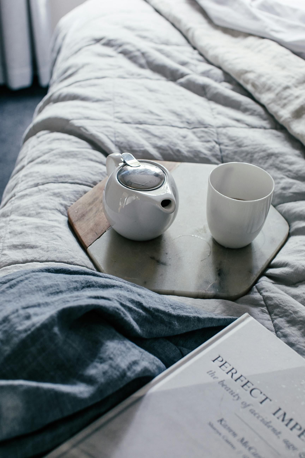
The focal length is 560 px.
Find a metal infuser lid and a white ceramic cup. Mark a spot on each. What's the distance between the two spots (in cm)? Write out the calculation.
Metal infuser lid: at (140, 174), depth ≈ 69.0 cm
White ceramic cup: at (238, 202), depth ≈ 67.1 cm
Gap across the image ≈ 12.3 cm
Depth gap = 69.0 - 67.1 = 1.9 cm
Straight-line distance = √(gap across the image² + depth gap²) = √(12.3² + 1.9²) = 12.4 cm
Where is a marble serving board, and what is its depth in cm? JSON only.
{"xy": [178, 245], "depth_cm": 73.2}
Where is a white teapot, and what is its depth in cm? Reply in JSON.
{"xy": [138, 197], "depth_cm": 67.4}
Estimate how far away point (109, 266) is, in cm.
70.1
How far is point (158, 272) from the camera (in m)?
0.697
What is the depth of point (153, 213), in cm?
68.5
